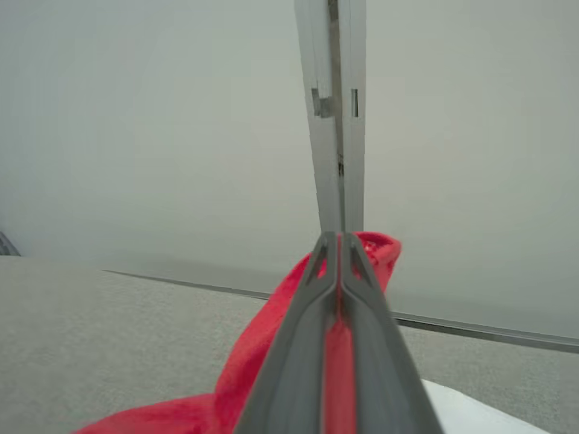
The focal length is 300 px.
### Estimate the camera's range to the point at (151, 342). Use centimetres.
29.1 cm

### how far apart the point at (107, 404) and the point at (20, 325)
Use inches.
6.9 in

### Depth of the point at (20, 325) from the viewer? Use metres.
0.336 m

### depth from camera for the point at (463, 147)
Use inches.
14.3 in

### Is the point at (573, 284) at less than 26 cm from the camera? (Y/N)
N

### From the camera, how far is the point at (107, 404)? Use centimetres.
23.8 cm

